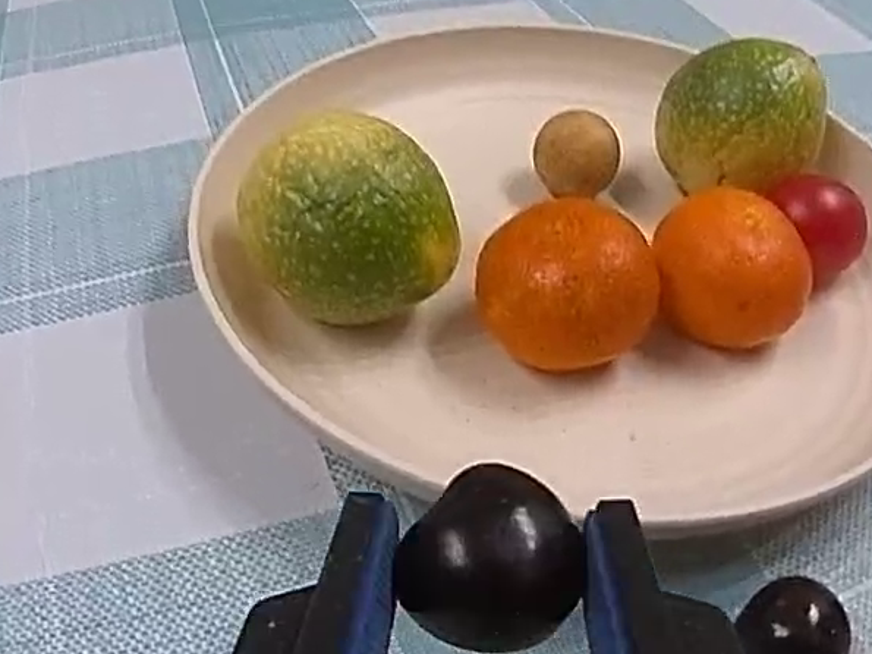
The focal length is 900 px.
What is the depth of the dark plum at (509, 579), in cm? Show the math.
Physical size ≈ 2.4 cm
Edges: (429, 509), (560, 625)
Apparent size = √((560 − 429)² + (625 − 509)²) = 175 px
Distance = focal length × physical size / apparent size = 900 × 2.4 / 175 = 12.3 cm
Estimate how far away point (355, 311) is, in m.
0.244
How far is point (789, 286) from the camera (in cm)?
24.9
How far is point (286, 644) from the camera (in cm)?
8.5
